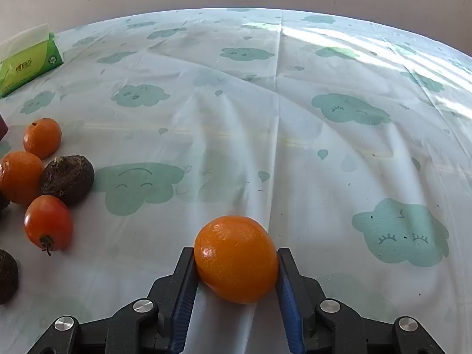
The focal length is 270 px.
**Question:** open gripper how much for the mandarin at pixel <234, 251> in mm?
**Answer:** 34 millimeters.

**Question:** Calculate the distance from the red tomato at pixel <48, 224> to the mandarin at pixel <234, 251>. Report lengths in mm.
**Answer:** 103 millimeters.

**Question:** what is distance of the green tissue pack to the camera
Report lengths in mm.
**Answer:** 302 millimeters.

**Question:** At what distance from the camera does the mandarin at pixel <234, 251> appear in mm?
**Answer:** 102 millimeters.

